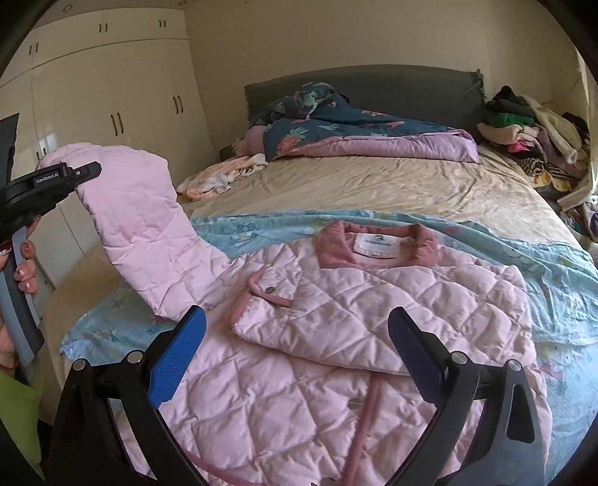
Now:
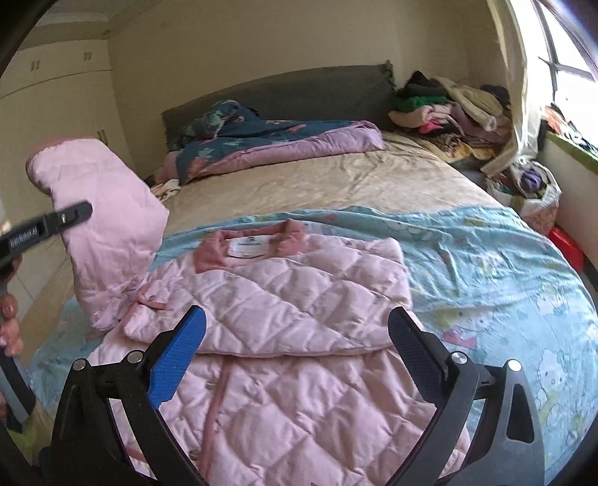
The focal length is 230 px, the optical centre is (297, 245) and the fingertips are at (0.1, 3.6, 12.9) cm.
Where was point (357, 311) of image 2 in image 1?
[501, 336]
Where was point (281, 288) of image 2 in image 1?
[434, 302]
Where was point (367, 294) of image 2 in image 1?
[507, 320]
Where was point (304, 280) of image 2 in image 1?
[456, 298]
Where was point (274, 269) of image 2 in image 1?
[423, 279]
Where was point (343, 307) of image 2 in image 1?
[490, 330]
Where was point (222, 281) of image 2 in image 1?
[364, 283]
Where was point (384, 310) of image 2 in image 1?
[516, 337]
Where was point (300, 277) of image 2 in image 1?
[452, 293]
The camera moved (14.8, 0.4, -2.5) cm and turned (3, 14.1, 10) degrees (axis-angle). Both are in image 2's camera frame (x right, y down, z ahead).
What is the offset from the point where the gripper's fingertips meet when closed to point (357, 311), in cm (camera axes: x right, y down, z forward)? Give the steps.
Match in image 1: (501, 336)
Lens distortion: too large to triangulate
Depth ~ 26.2 cm
Right of the camera ~ 7.2 cm
Down from the camera ~ 8.0 cm
From the fingertips = (right, down, depth) - fingertips = (7.2, 8.0, 26.2) - (0.1, 3.6, 12.9) = (7.1, 4.4, 13.3) cm
If I closed now, would that point be between the fingertips? no
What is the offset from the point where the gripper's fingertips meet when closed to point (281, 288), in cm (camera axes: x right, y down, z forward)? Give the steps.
Match in image 1: (434, 302)
Lens distortion: too large to triangulate
Depth ~ 31.7 cm
Right of the camera = (x - centre x) * depth / focal length = (281 - 297) * 31.7 / 230 = -2.2 cm
Down from the camera = (y - centre y) * depth / focal length = (288 - 245) * 31.7 / 230 = 5.9 cm
From the fingertips = (right, down, depth) - fingertips = (-2.2, 5.9, 31.7) - (0.1, 3.6, 12.9) = (-2.3, 2.3, 18.8) cm
If I closed now, would that point be between the fingertips? no
